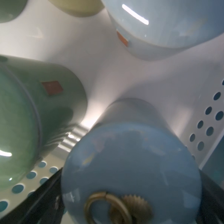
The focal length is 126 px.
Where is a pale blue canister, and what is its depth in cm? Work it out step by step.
Position in the image: (129, 159)
Edge pixels: (65, 161), (195, 161)
Span in pixels = 195 - 65 = 130 px
Physical span ≈ 6.9 cm
Depth = focal length * physical span / span in pixels = 126 * 6.9 / 130 = 6.7 cm
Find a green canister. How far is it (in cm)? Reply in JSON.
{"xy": [3, 116], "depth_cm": 6.1}
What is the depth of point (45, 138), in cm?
7.3
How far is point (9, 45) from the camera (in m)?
0.140
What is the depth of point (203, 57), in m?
0.133
